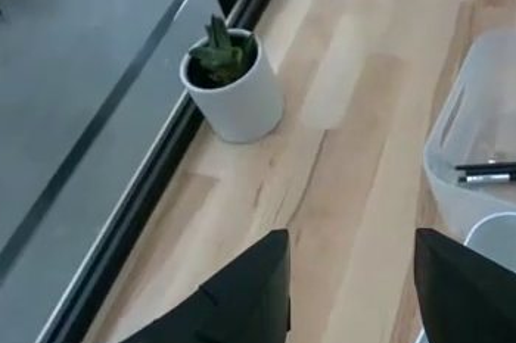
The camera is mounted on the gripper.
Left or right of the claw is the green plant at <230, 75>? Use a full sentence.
With the gripper as reference, the green plant at <230, 75> sits to the left.

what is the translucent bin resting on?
the wooden surface

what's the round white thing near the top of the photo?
it's a white pot with a plant growing in it.

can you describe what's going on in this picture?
a wooden surface runs along a dark-framed edge with a grey area beyond it, and a little plant in a white pot sits near that edge. on the right there's a translucent bin with something pen-like in it, partly cut off. two black gripper fingers poke in from the bottom.

